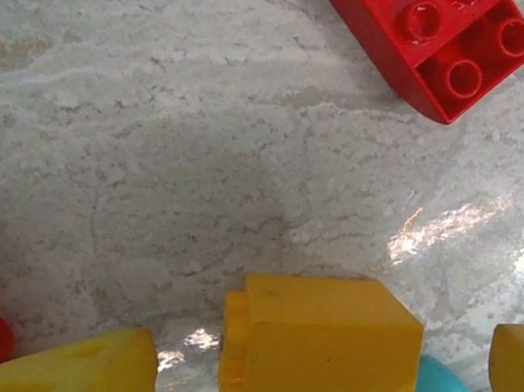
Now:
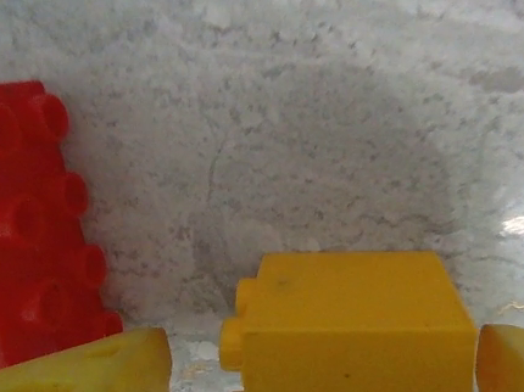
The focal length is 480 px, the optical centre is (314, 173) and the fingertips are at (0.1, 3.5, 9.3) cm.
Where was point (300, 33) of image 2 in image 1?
[138, 97]
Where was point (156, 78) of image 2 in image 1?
[24, 160]
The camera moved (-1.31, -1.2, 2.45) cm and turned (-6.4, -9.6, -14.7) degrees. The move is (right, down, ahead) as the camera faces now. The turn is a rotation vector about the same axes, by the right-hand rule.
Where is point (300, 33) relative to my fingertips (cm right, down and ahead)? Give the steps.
In image 1: (138, 97)
Lens distortion: small
With the camera's turn undone = (138, 97) rotated by (6.4, 9.6, 14.7) degrees = (251, 14)
Parallax in x = 251 - 300 = -49 px
Pixels from centre = 251 - 314 = -63 px
Depth = (focal length × move right - pixels from centre × move ahead) / parallax = (480 × (-1.31) - (-63) × 2.45) / (-49) = (-628.8 - (-154.35)) / (-49) = -474.45 / (-49) = 9.7 cm
Right of the camera = (x - centre x) × depth / focal length = (300 - 314) × 9.7 / 480 = -0.3 cm
Down from the camera = (y - centre y) × depth / focal length = (33 - 173) × 9.7 / 480 = -2.8 cm
Offset = (right, down, depth) - fingertips = (-0.3, -2.8, 9.7) - (0.1, 3.5, 9.3) = (-0.4, -6.3, 0.4) cm
Is that point where the fingertips would close? no
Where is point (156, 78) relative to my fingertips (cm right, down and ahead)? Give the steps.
In image 1: (24, 160)
Lens distortion: small
With the camera's turn undone = (24, 160) rotated by (6.4, 9.6, 14.7) degrees = (138, 51)
Parallax in y = 51 - 78 = -27 px
Pixels from centre = 51 - 173 = -122 px
Depth = (focal length × move down - pixels from centre × move ahead) / parallax = (480 × (-1.2) - (-122) × 2.45) / (-27) = (-576 - (-298.9)) / (-27) = -277.1 / (-27) = 10.3 cm
Right of the camera = (x - centre x) × depth / focal length = (156 - 314) × 10.3 / 480 = -3.4 cm
Down from the camera = (y - centre y) × depth / focal length = (78 - 173) × 10.3 / 480 = -2.0 cm
Offset = (right, down, depth) - fingertips = (-3.4, -2.0, 10.3) - (0.1, 3.5, 9.3) = (-3.5, -5.5, 1.0) cm
Is that point where the fingertips would close? no
